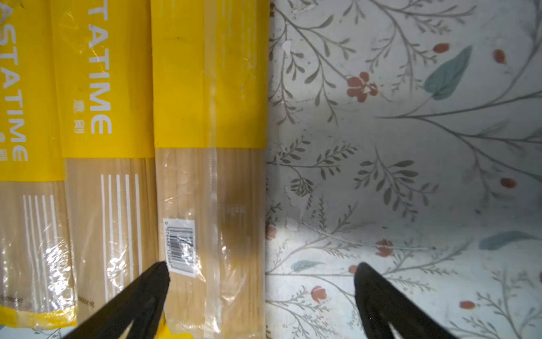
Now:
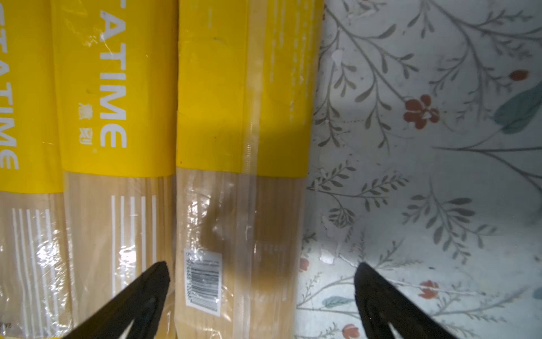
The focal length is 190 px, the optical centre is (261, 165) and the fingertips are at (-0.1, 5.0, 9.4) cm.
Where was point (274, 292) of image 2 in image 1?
[239, 251]
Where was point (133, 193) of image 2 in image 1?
[119, 171]
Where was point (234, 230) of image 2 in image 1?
[202, 198]
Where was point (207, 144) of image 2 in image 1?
[176, 125]
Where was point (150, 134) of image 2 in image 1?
[131, 121]
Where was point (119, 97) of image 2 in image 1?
[104, 92]
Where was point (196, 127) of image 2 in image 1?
[167, 111]
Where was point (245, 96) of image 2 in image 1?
[204, 83]
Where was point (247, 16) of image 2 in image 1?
[201, 18]
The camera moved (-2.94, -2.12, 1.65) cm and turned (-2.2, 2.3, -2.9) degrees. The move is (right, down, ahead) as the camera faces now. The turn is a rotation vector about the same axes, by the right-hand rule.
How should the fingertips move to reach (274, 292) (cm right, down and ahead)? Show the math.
Match in image 1: (239, 251)
Lens distortion: small
Without the rotation = (239, 251) rotated by (2.2, -2.3, 2.9) degrees = (228, 241)
Disparity in y = 241 - 292 = -51 px
Pixels from centre = 241 - 165 = 76 px
Depth = (focal length × move down - pixels from centre × move ahead) / disparity = (190 × (-2.12) - 76 × 1.65) / (-51) = (-402.8 - 125.4) / (-51) = -528.2 / (-51) = 10.4 cm
Right of the camera ≈ 0.7 cm
Down from the camera ≈ 6.5 cm
From the fingertips = (right, down, depth) - fingertips = (0.7, 6.5, 10.4) - (-0.1, 5.0, 9.4) = (0.8, 1.5, 1.0) cm
If I closed now, would that point be between the fingertips? maybe
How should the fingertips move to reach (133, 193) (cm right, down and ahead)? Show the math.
Match in image 1: (119, 171)
Lens distortion: small
Without the rotation = (119, 171) rotated by (2.2, -2.3, 2.9) degrees = (107, 156)
Disparity in y = 156 - 193 = -37 px
Pixels from centre = 156 - 165 = -9 px
Depth = (focal length × move down - pixels from centre × move ahead) / disparity = (190 × (-2.12) - (-9) × 1.65) / (-37) = (-402.8 - (-14.85)) / (-37) = -387.95 / (-37) = 10.5 cm
Right of the camera ≈ -7.0 cm
Down from the camera ≈ 1.4 cm
From the fingertips = (right, down, depth) - fingertips = (-7.0, 1.4, 10.5) - (-0.1, 5.0, 9.4) = (-6.9, -3.6, 1.1) cm
If I closed now, would that point be between the fingertips? no
